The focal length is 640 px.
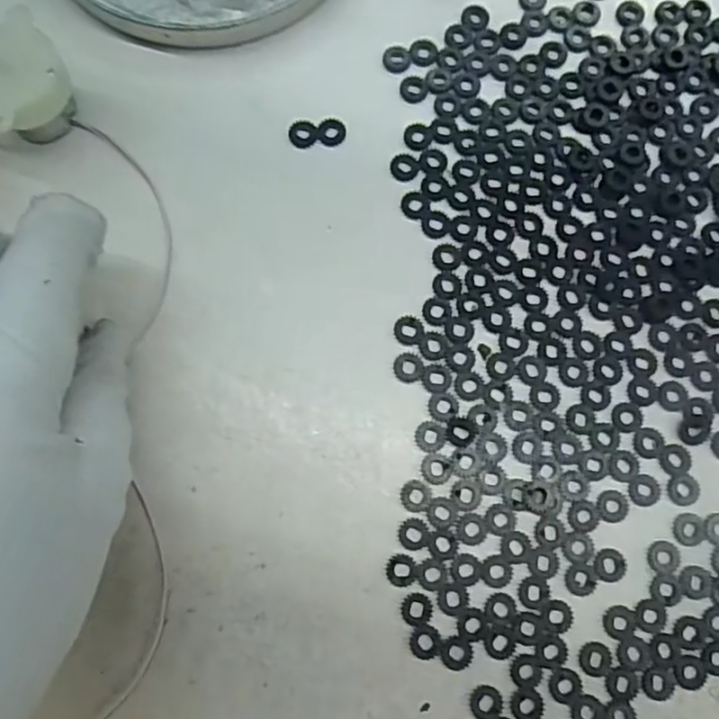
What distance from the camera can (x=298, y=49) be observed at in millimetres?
254

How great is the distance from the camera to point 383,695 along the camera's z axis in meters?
0.193

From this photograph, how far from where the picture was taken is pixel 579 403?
221 mm

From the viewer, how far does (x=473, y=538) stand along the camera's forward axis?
20.8cm

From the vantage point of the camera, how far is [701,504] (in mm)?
214

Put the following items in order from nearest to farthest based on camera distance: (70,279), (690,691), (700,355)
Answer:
(70,279) < (690,691) < (700,355)

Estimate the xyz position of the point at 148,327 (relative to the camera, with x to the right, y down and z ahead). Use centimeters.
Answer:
(-7.3, -1.1, 21.9)

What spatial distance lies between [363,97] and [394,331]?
0.302 feet

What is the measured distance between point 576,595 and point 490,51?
0.661 feet

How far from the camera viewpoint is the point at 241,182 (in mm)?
239

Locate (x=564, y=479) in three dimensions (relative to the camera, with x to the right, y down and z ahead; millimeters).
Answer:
(69, 41, 214)

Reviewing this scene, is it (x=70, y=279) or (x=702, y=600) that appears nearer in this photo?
(x=70, y=279)

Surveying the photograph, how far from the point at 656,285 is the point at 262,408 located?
14.7cm

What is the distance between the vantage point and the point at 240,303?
0.225 m

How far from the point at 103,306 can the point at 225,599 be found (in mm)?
103

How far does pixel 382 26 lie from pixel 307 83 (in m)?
0.037

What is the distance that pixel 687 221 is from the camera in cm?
24.1

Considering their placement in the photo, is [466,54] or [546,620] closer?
[546,620]

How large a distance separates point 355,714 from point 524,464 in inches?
3.82

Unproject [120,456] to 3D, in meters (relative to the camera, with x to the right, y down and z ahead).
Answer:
(-0.066, 0.027, 0.172)

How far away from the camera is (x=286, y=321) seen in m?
0.225

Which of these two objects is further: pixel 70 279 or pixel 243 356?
pixel 243 356

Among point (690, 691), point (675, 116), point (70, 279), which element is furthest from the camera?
point (675, 116)
